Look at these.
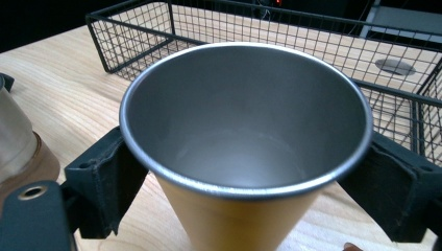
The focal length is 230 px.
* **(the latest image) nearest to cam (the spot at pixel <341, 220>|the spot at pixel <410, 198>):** The spot at pixel <410, 198>.
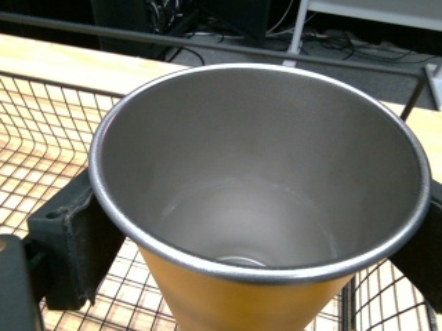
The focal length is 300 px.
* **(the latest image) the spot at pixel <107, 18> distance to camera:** 137 centimeters.
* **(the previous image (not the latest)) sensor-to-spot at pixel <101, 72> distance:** 32 centimeters.
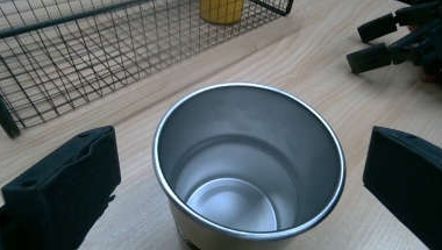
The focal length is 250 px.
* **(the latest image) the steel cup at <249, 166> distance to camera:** 16 centimeters.
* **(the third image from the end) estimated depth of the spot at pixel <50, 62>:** 35 centimeters.
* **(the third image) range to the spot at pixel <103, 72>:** 26 centimeters.
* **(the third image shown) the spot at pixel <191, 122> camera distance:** 13 centimeters.
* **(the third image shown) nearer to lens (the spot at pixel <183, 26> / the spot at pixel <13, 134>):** The spot at pixel <13, 134>.
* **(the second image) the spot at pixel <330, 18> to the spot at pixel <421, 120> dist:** 180 centimeters.
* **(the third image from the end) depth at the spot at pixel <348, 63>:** 33 centimeters.
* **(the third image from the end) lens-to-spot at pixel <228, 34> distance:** 41 centimeters.
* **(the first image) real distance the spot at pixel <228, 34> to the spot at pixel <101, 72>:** 22 centimeters.
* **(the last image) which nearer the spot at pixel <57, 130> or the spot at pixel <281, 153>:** The spot at pixel <281, 153>.
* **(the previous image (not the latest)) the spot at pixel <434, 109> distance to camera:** 136 centimeters.
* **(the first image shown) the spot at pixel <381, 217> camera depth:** 7 centimeters.
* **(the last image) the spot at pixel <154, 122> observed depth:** 22 centimeters.
